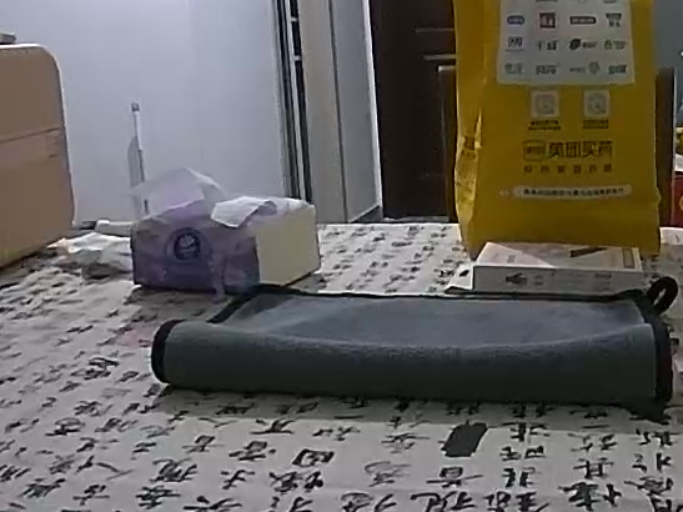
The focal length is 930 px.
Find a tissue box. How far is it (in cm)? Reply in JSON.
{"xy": [241, 244], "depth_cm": 72.9}
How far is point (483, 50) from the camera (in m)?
0.779
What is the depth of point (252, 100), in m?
3.574
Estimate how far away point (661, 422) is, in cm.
44.1
